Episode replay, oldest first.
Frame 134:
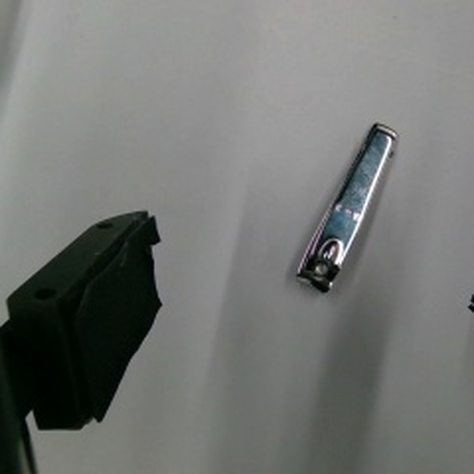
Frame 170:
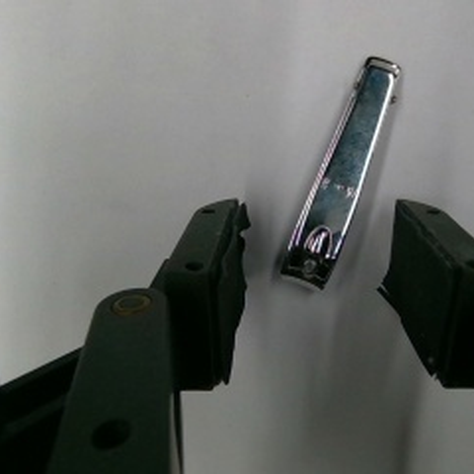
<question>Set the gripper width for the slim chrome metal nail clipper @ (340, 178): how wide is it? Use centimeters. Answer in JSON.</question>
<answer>{"answer_cm": 1.0}</answer>
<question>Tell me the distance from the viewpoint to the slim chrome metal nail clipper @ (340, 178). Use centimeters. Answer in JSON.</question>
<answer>{"answer_cm": 10.1}</answer>
